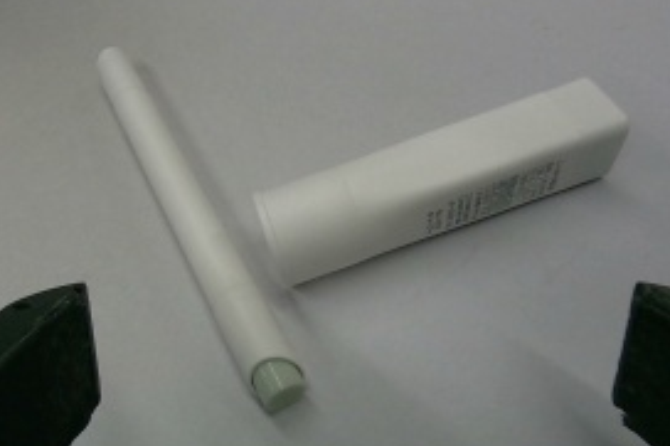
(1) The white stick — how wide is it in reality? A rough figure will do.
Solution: 0.01 metres.
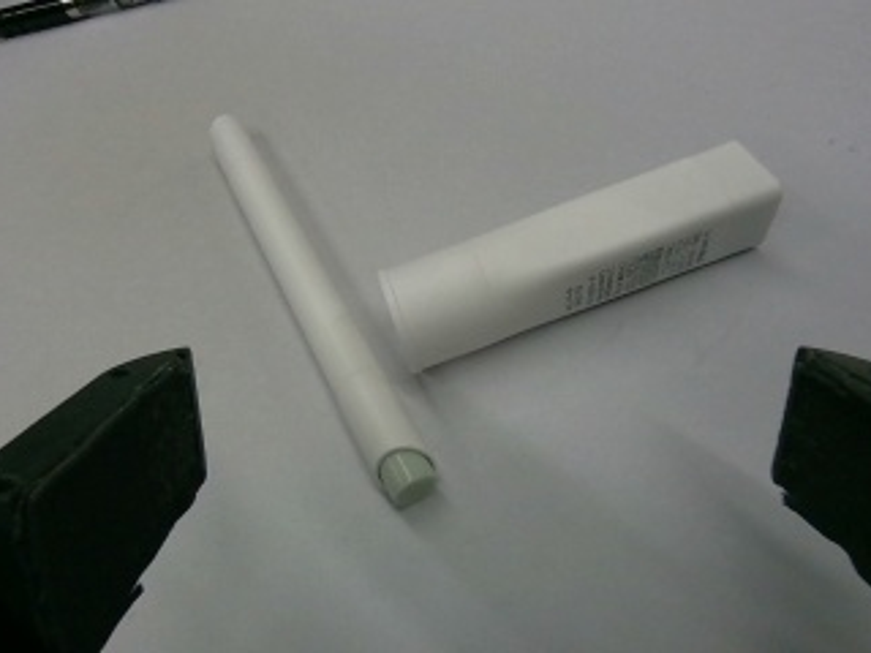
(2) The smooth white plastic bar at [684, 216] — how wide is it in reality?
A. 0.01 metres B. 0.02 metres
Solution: B
